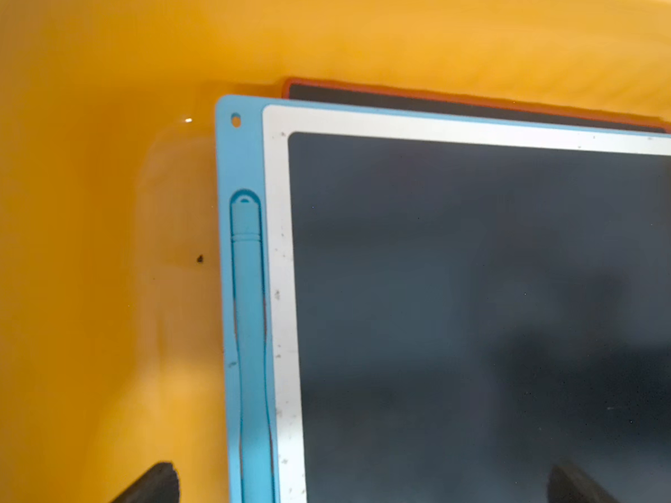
Query: depth check: the thin blue-framed writing tablet near [503, 351] beyond the red-edged slab near [473, 102]?
Result: No.
Query: Depth-wise, pixel [242, 348] or pixel [557, 334]: which comes first?
Result: Pixel [242, 348].
Query: In this picture, how far from the camera is pixel [393, 116]? Answer in centimeters.
Result: Around 14.9 centimetres.
